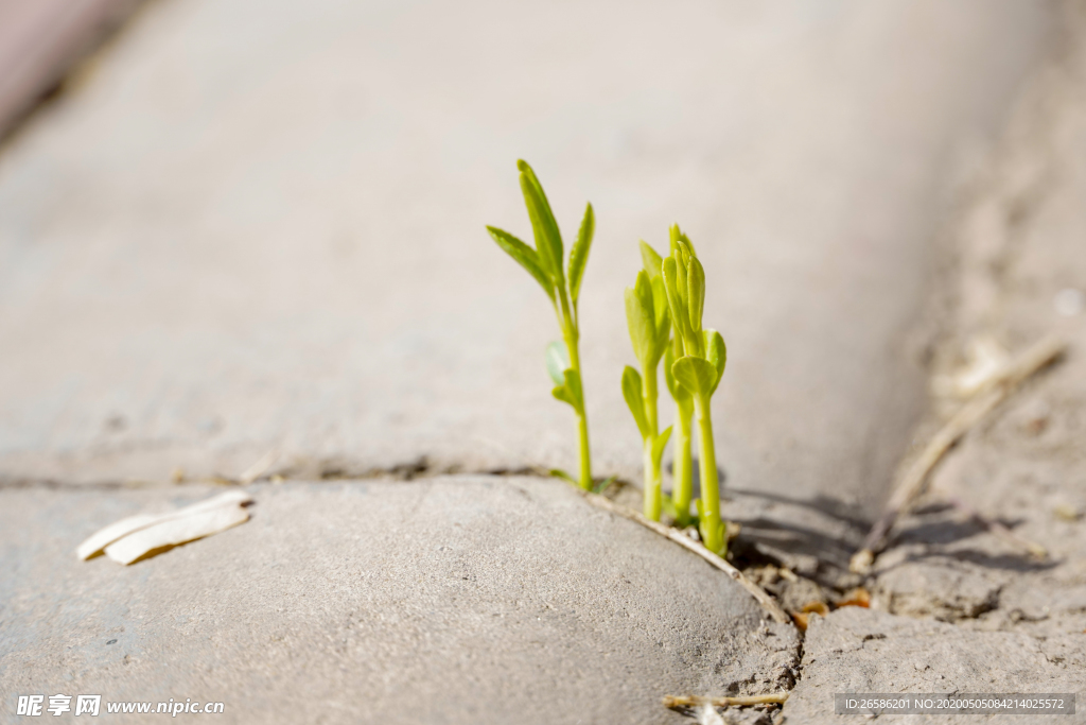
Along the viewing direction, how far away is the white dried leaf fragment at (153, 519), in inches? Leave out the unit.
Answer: 5.1
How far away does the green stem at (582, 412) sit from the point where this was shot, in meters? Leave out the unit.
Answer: 0.124
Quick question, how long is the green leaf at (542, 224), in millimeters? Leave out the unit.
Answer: 16
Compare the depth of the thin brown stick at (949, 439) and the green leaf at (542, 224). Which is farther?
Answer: thin brown stick
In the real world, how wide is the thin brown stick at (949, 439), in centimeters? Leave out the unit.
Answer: 0.3
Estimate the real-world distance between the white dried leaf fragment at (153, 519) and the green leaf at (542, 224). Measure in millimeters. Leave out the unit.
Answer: 68
